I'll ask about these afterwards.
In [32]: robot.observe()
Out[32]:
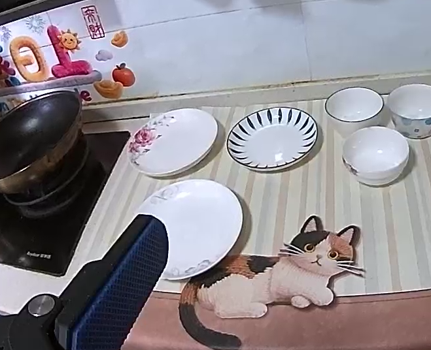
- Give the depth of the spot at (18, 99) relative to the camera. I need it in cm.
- Approximately 108.5 cm.
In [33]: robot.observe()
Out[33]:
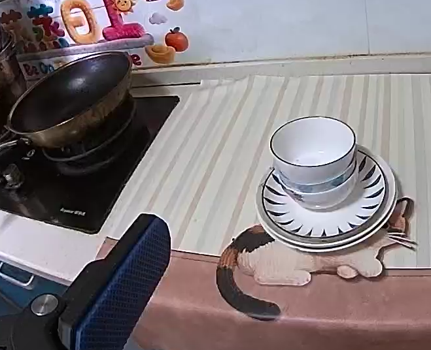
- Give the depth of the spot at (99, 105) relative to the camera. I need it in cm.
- Approximately 72.4 cm.
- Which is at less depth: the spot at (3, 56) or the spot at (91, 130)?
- The spot at (91, 130).
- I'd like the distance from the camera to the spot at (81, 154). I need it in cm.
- Approximately 78.3 cm.
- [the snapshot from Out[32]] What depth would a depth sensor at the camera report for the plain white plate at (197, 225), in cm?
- Approximately 70.1 cm.
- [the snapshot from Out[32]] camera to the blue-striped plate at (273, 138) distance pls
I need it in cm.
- Approximately 80.1 cm.
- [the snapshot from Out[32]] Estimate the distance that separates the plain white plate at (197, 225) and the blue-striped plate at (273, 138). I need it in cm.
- Approximately 24.1 cm.
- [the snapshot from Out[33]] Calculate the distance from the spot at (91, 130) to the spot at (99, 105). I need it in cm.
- Approximately 5.7 cm.
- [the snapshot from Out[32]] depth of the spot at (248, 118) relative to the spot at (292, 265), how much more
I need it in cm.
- Approximately 23.8 cm.
